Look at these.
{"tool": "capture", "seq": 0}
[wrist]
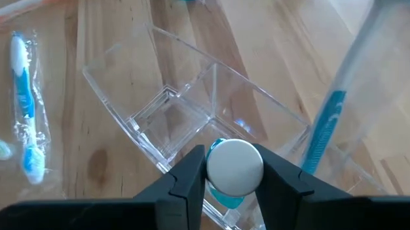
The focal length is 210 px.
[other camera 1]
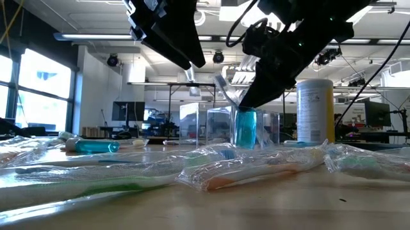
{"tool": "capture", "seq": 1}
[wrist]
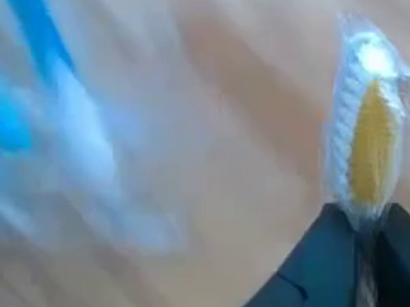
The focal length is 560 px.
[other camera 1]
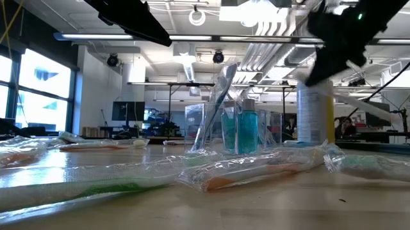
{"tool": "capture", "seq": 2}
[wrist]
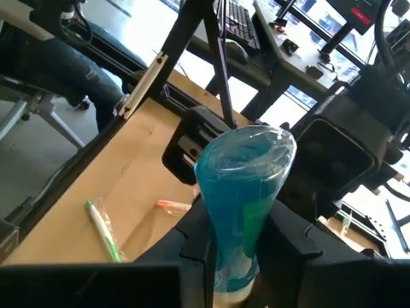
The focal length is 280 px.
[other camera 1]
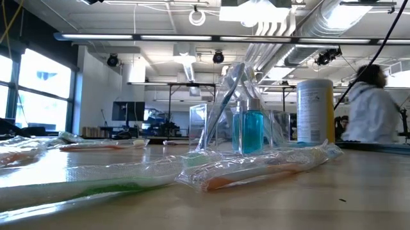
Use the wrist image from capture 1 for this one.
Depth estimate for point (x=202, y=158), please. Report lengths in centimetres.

Roughly 25 centimeters.

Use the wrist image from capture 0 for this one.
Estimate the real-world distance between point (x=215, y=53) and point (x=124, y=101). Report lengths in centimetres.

Roughly 11 centimeters.

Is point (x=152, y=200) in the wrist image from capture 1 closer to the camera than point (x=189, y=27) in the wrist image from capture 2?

Yes.

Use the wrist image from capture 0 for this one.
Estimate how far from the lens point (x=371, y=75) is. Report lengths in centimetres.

Roughly 21 centimeters.

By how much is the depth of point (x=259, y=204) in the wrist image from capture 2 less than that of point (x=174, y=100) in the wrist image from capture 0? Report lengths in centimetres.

13 centimeters.

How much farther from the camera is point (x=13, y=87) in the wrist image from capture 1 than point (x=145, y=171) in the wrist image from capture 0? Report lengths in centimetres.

10 centimeters.

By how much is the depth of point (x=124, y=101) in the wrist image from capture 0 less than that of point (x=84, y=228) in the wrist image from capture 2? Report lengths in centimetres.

15 centimeters.

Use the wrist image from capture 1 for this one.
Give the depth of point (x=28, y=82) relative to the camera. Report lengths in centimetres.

Roughly 28 centimeters.

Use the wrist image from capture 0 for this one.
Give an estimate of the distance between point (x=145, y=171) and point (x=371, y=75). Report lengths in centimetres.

Roughly 24 centimeters.

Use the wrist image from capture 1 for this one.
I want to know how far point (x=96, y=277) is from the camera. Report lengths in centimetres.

Roughly 24 centimeters.

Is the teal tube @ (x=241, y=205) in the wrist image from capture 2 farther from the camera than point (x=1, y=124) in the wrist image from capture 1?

No.

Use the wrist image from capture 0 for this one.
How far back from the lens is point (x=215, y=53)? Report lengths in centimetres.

Roughly 23 centimeters.

